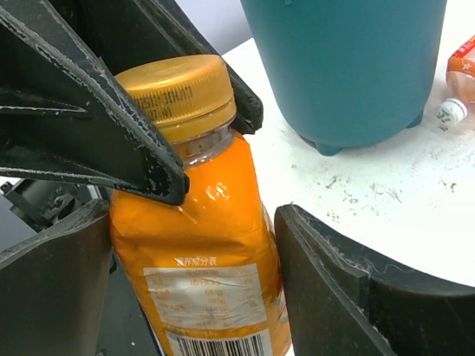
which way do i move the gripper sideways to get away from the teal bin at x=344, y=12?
left
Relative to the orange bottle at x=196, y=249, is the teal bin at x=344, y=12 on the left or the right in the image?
right
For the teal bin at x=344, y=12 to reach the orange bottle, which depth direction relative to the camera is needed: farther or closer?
closer
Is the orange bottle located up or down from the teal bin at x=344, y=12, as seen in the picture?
down
